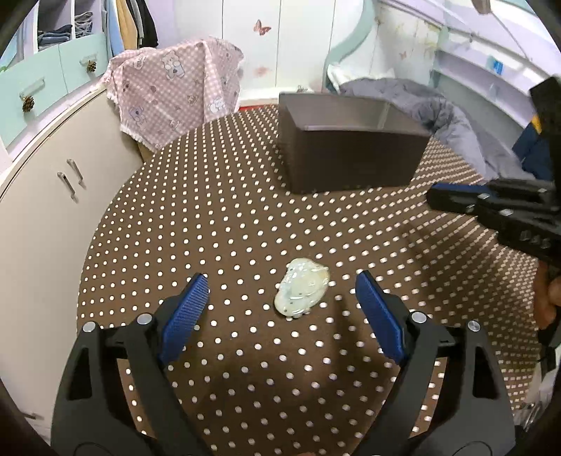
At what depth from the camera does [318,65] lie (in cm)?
134.3

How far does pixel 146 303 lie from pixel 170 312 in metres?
0.072

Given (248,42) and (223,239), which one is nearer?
(223,239)

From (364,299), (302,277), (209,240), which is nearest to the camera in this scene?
(364,299)

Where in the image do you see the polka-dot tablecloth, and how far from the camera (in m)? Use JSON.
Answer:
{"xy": [228, 218], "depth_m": 0.176}

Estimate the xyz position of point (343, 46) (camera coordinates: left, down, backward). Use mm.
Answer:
(-465, -1284, -1201)

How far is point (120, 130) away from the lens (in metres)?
0.717

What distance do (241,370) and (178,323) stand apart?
5.5 centimetres

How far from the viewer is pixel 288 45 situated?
119.3cm

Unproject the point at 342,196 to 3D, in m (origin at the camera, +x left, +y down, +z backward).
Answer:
(-0.057, -0.020, -0.197)

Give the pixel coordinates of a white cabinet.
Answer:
(46, 210)

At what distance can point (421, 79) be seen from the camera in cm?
141.4

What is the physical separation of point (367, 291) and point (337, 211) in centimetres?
10.1

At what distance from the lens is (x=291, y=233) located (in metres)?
0.168

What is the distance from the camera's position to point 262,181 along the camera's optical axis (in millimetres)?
207

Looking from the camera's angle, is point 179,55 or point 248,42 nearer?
point 179,55

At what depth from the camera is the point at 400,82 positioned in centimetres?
116.3

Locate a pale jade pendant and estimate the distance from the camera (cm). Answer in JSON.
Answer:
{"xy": [302, 292], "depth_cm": 12.6}

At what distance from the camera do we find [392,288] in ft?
0.446
